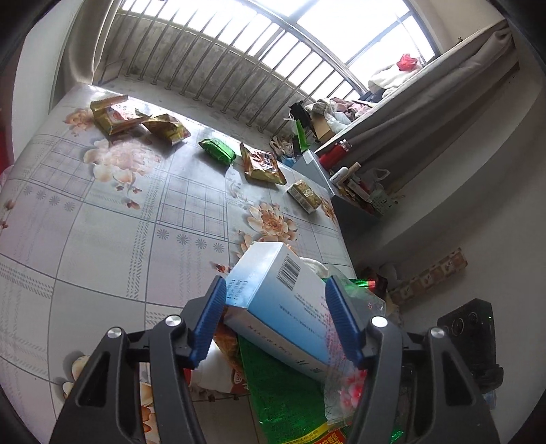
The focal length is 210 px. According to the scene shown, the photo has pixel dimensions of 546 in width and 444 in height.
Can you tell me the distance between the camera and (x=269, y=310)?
12.4cm

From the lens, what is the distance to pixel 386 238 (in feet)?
4.19

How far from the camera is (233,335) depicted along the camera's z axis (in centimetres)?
13.3

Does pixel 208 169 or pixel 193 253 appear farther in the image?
pixel 208 169

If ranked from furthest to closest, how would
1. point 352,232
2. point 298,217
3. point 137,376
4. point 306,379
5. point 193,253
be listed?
point 352,232
point 298,217
point 193,253
point 306,379
point 137,376

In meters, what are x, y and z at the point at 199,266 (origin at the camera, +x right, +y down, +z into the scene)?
(-0.086, 0.043, 0.234)

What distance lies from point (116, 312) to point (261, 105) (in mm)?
2049

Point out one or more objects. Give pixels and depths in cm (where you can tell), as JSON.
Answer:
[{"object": "small box", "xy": [304, 196], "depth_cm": 45.6}, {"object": "barcode", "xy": [288, 272], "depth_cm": 15.9}, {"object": "green packet", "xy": [217, 150], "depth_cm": 36.0}, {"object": "barred window", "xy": [239, 68]}, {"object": "floral sheet", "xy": [102, 222], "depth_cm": 17.8}]

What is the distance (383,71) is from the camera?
1.35 metres

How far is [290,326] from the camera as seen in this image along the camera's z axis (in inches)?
5.02

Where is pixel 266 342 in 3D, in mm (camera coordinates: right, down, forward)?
(-4, 75, 126)

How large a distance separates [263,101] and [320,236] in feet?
5.84

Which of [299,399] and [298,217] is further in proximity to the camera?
[298,217]

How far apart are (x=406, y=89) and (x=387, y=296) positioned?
1322 millimetres

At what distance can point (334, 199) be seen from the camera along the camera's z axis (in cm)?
93.0

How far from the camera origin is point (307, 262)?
268mm

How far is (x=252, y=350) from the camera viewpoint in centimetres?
13.1

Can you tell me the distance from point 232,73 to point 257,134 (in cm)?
64.8
